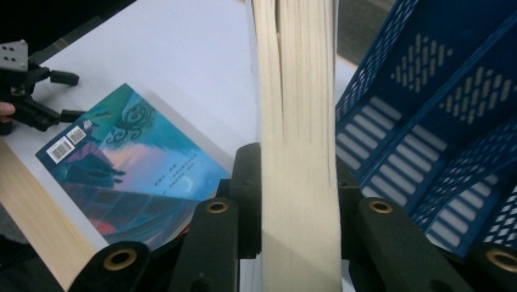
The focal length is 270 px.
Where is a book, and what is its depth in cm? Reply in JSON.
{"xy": [129, 167], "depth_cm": 37.1}
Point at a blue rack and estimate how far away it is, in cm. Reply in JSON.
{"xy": [448, 33], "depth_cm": 31.4}
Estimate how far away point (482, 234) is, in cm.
35.3
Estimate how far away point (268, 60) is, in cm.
7.8
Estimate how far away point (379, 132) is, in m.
0.429
